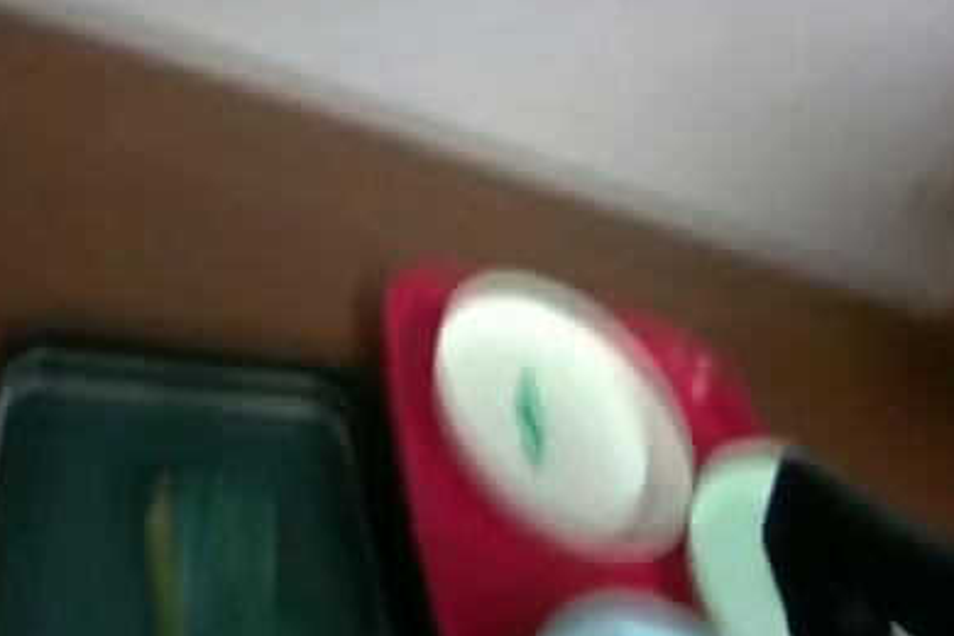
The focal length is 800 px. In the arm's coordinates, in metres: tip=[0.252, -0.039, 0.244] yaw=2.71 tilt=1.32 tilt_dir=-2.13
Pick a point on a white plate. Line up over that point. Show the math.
White plate: pixel (558, 409)
Going straight down, the gripper lands: below the picture
Gap right in the picture ≈ 0.254 m
Gap up in the picture ≈ 0.254 m
Picture right, in the arm's axes = (cos(yaw), sin(yaw)) = (cos(2.71), sin(2.71)) = (-0.908, 0.418)
Picture up, in the arm's axes = (-sin(yaw), cos(yaw)) = (-0.418, -0.908)
Move = gap right · picture right + gap up · picture up = 0.254 · (-0.908, 0.418) + 0.254 · (-0.418, -0.908) = (-0.337, -0.124) m
Target = tip + move = (0.252, -0.039) + (-0.337, -0.124) = (-0.085, -0.163) m
Length of the move = √((-0.337)² + (-0.124)²) = 0.359 m
Lined up to begin with (within 0.02 m)? 0.359 ≥ 0.02, so no
